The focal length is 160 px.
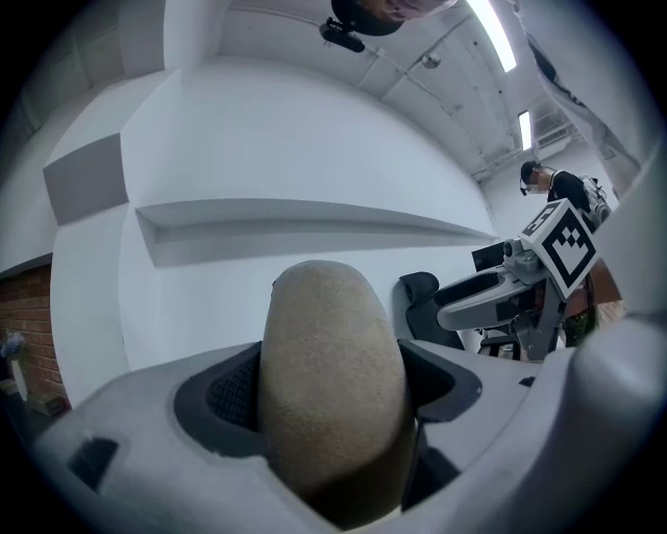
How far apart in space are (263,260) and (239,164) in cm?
36.7

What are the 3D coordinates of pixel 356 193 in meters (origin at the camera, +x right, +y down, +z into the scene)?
(0.106, -0.322, 0.673)

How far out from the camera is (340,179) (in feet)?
2.123

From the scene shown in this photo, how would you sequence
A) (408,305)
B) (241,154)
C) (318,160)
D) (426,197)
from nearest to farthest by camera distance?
(241,154)
(318,160)
(408,305)
(426,197)

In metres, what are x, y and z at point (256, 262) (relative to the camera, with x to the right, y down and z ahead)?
(-0.295, -0.009, 0.573)

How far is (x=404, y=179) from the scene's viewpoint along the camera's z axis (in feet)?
3.096

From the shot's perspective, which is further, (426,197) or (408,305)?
(426,197)

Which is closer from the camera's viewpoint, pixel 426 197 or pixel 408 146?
pixel 426 197

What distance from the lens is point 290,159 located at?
1.821ft

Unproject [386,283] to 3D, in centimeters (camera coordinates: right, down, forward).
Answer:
(29.4, 10.4, 85.1)

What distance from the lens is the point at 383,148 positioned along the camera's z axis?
0.948 meters

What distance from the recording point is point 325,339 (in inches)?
2.64

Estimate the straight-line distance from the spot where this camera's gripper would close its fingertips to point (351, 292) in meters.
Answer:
0.044

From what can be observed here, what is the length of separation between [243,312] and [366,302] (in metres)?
0.563

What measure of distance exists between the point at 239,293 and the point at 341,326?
0.569 m

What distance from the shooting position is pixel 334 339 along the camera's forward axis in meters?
0.067

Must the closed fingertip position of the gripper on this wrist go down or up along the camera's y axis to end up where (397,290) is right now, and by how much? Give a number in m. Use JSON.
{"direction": "down", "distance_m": 0.099}

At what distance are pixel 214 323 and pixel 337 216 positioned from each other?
2.212 ft

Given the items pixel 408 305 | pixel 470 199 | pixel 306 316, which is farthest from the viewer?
pixel 470 199

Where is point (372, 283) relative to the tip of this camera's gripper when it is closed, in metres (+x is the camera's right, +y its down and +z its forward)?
(0.196, 0.044, 0.695)

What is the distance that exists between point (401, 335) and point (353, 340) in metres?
0.913

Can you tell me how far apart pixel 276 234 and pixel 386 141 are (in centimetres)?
113.4

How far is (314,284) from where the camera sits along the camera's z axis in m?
0.088

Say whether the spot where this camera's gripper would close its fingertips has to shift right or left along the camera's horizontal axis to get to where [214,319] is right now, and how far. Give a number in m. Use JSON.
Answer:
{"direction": "left", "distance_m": 0.422}

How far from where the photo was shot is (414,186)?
0.989 m

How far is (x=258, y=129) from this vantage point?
1.710ft

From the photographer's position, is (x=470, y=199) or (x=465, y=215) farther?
(x=470, y=199)
